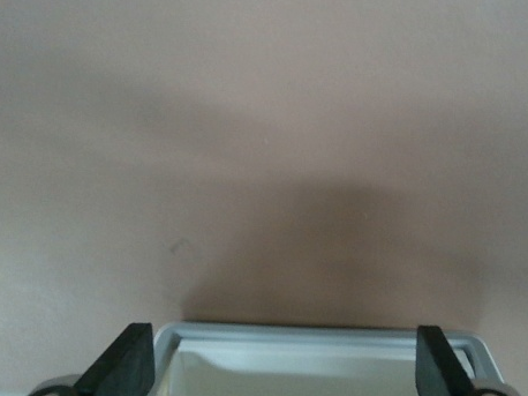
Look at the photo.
1. Is the target, the lip at (321,342), left or right of where the fingers are?
Options: right | left
right
2. How far forward of the tool tip is the lip at (321,342), along the tool axis?
Options: 89.4 cm | 21.2 cm | 34.3 cm | 55.4 cm
21.2 cm
